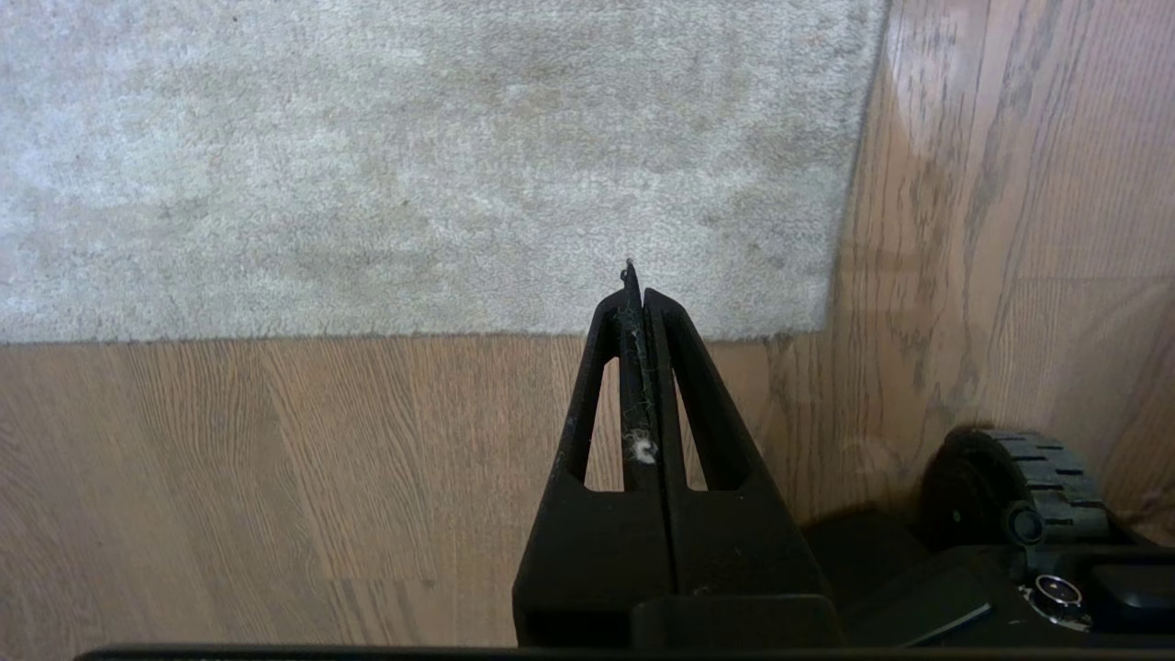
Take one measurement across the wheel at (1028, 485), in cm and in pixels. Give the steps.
True size ≈ 14.1 cm
Endpoints: (921, 489), (1093, 483)
Size in pixels = √((1093 − 921)² + (489 − 483)²) = 172 px
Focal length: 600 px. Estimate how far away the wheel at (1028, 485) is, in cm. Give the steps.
Distance from the camera = focal length × true size / size in pixels = 600 × 14.1 / 172 = 49.2 cm
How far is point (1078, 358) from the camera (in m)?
0.513
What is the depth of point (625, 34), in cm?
40.6
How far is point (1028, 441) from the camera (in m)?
0.470
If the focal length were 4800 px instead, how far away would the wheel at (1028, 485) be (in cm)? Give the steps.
Distance from the camera = focal length × true size / size in pixels = 4800 × 14.1 / 172 = 393.5 cm
